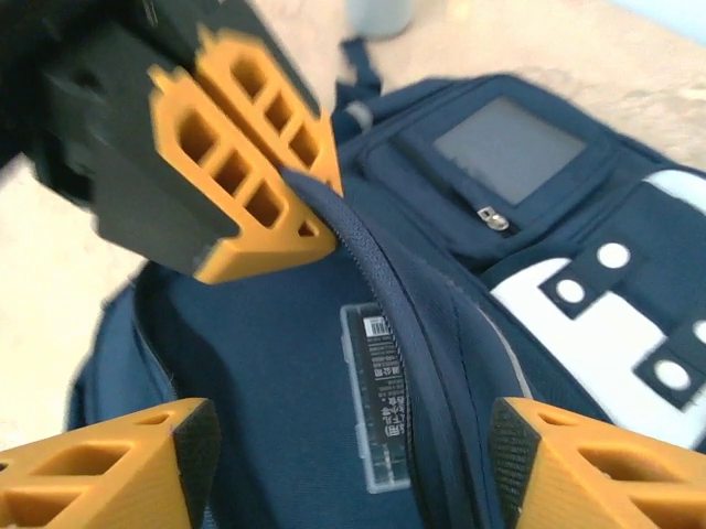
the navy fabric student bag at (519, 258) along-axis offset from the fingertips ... 15.9 cm
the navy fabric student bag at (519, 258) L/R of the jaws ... right
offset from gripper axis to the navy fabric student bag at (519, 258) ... 9.6 cm to the right, 3.9 cm down
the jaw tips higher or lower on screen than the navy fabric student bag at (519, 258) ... lower
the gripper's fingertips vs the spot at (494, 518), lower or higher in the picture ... higher
